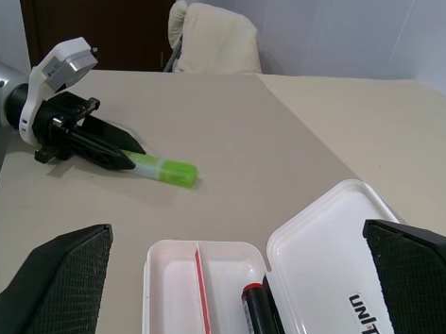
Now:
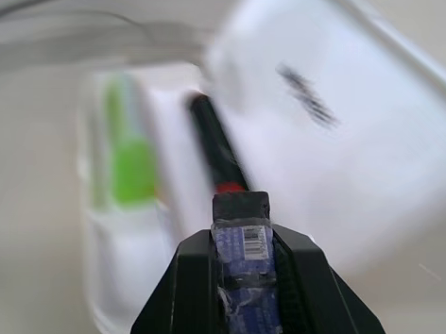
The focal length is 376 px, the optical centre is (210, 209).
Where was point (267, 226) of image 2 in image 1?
out of view
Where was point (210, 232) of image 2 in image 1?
on the gripper
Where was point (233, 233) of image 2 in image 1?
out of view
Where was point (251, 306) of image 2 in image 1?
out of view
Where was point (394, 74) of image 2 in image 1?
out of view
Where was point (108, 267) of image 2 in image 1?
out of view
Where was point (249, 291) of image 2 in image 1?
out of view
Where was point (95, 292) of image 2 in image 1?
out of view
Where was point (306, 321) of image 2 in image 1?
on the gripper
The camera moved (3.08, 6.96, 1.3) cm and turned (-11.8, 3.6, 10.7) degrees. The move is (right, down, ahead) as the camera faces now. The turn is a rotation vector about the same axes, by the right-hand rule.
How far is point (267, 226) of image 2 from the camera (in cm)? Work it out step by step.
In image 1: out of view, so can't triangulate
Depth by eye ≈ 8.9 cm
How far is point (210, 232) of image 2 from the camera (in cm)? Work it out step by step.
In image 1: it moves with the camera, so can't triangulate
Depth by eye ≈ 9.3 cm
